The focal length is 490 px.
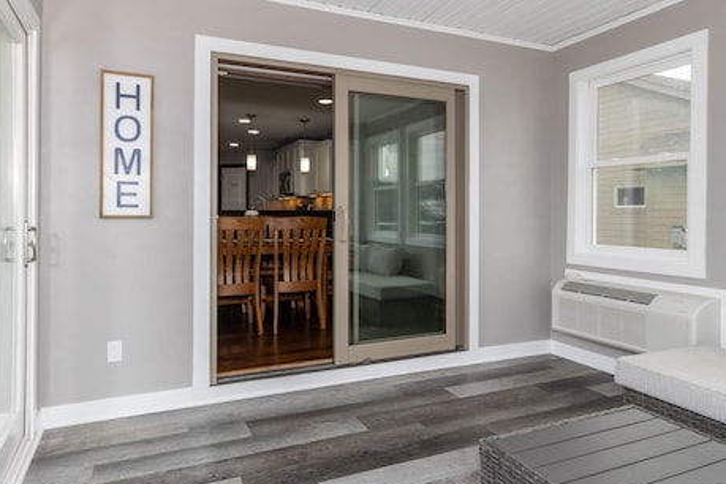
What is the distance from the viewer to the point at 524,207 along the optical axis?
4.17m

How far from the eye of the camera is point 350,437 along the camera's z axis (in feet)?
8.80

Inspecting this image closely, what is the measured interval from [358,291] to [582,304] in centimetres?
172

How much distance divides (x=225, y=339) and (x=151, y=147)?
6.71ft

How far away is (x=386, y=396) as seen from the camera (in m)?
3.28

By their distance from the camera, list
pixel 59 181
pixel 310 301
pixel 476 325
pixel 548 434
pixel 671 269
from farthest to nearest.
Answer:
pixel 310 301 → pixel 476 325 → pixel 671 269 → pixel 59 181 → pixel 548 434

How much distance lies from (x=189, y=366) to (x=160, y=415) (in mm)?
306

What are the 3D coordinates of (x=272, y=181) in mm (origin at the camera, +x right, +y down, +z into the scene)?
(-1970, -1345, 10638)

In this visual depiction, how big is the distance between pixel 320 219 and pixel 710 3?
3328mm

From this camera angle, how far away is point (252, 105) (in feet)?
22.1

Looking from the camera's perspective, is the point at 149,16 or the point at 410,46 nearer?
the point at 149,16

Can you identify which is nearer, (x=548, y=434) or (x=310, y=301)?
(x=548, y=434)

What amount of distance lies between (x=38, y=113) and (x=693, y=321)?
155 inches

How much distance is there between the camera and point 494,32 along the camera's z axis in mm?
3855

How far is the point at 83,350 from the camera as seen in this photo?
2.83 meters

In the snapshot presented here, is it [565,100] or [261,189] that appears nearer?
[565,100]

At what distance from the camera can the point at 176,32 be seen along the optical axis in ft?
9.58

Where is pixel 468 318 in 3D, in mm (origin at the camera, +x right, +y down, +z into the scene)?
(844, 604, 3968)

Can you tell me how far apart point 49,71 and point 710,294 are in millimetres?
4133

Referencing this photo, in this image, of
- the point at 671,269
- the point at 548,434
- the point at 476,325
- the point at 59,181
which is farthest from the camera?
the point at 476,325

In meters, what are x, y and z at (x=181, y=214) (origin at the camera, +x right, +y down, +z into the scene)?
(-1.12, -0.17, 3.00)

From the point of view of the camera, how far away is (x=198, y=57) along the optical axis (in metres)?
2.97

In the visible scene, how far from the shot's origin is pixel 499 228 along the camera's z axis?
4065 mm
